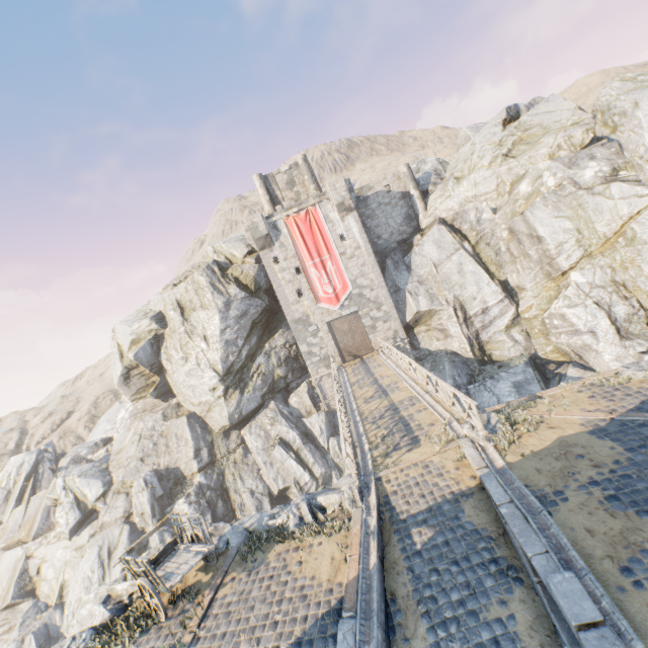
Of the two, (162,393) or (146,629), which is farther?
(162,393)

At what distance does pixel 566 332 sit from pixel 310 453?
20298mm

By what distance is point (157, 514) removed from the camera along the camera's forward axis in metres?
24.8

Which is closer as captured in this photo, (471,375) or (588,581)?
(588,581)

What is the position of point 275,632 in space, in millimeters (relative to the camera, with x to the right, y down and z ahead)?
(-1001, 6416, 6742)

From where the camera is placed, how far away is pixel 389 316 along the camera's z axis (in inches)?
1112

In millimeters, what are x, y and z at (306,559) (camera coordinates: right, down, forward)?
(-457, 6068, 8352)

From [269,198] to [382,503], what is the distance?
2954cm

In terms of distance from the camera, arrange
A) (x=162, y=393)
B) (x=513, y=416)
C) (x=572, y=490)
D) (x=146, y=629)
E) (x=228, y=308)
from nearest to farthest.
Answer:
(x=572, y=490) < (x=146, y=629) < (x=513, y=416) < (x=228, y=308) < (x=162, y=393)

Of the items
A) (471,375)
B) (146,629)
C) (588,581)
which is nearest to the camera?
(588,581)

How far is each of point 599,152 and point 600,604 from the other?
25224mm

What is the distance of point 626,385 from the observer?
10016mm

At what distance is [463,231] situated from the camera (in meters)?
27.7

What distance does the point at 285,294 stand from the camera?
28.0m

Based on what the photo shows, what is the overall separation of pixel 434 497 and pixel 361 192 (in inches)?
1079

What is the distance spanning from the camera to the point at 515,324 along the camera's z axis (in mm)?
24344

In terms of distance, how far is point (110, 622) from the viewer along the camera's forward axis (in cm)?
882

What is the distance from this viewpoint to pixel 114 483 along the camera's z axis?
27750mm

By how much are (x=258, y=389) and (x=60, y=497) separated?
18790mm

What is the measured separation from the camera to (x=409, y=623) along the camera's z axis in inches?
258

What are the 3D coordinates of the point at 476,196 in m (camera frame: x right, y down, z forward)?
(12.79, -10.66, 27.19)

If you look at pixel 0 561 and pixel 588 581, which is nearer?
pixel 588 581

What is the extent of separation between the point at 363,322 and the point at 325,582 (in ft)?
71.8
